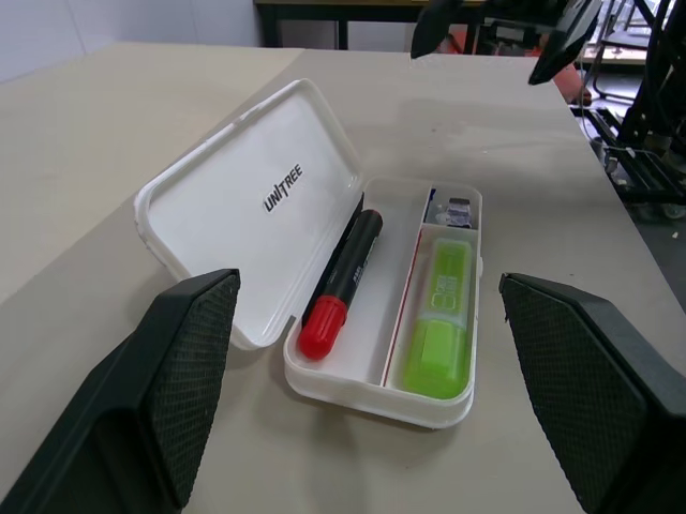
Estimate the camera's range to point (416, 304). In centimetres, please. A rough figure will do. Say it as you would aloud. Twenty-three centimetres.
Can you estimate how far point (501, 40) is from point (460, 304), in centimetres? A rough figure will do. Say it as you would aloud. Nineteen centimetres.
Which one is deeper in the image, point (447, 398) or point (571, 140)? Point (571, 140).
